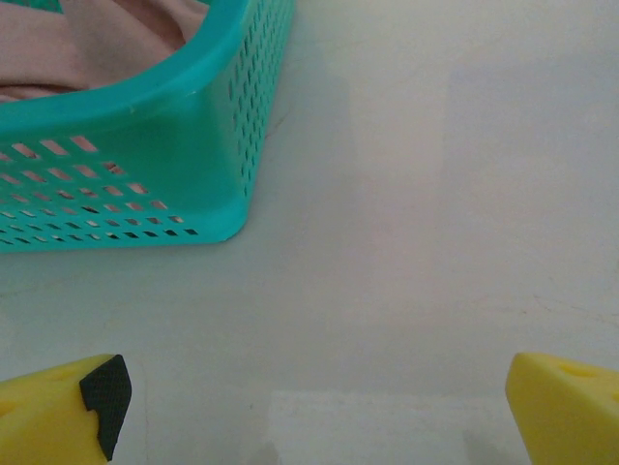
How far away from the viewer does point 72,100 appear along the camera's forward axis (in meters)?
0.09

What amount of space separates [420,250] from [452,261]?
0.01m

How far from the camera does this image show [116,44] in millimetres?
155

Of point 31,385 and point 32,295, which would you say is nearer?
point 31,385

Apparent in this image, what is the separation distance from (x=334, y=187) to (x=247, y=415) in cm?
11.4

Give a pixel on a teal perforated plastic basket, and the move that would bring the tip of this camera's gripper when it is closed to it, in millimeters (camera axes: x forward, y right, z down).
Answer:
(193, 126), offset (17, -35, -66)

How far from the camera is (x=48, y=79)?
17.1 cm

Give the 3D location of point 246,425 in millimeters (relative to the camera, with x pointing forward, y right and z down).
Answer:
(137, -23, 70)

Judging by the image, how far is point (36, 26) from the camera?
17.2 cm

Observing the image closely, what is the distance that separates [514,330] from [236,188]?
0.12 meters

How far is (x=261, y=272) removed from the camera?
17.5 centimetres

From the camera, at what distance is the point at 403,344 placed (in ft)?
0.47

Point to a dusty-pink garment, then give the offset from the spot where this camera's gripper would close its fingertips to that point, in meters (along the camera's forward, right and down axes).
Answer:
(87,40), offset (0.064, -0.095, -0.115)

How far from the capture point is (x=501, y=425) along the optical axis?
0.400 ft

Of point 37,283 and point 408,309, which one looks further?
point 37,283

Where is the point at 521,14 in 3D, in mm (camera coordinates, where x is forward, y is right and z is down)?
(263, 148, -152)

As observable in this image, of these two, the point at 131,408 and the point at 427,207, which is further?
the point at 427,207

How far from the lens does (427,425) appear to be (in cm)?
12.6

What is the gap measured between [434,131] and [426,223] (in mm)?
64
